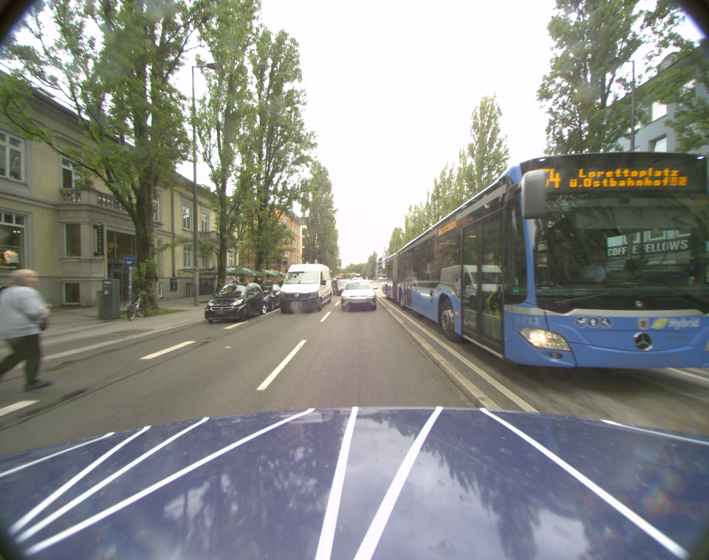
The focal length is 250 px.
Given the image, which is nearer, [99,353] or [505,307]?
[505,307]

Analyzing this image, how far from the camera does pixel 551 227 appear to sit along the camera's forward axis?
137 inches

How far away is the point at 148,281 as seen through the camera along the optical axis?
11510mm

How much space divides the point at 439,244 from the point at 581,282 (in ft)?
8.51

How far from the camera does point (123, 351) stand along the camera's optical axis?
629cm

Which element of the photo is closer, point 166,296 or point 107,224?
point 107,224

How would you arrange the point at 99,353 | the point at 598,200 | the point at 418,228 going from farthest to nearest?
the point at 418,228 → the point at 99,353 → the point at 598,200

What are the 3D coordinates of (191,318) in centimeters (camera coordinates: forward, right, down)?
(1126, -745, 161)

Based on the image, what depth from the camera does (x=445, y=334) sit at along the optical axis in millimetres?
5828

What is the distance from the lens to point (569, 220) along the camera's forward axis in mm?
3357

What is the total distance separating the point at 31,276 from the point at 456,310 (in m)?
19.6

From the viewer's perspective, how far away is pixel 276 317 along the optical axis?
11.5m

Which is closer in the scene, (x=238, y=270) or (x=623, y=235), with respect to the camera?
(x=623, y=235)

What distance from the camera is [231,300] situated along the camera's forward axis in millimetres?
9551

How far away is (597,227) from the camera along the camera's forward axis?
3.45 meters

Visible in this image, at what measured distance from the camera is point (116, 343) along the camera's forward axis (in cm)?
704

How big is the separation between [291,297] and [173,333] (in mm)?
4725

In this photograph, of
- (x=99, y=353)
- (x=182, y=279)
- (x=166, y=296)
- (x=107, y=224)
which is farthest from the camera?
(x=182, y=279)

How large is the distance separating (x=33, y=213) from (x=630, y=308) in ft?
72.2

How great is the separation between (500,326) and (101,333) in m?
11.4

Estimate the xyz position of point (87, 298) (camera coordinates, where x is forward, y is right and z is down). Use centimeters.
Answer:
(1357, -1463, 84)

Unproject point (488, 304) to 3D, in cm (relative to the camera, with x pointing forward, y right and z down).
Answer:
(368, 197, 32)

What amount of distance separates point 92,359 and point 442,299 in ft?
26.2
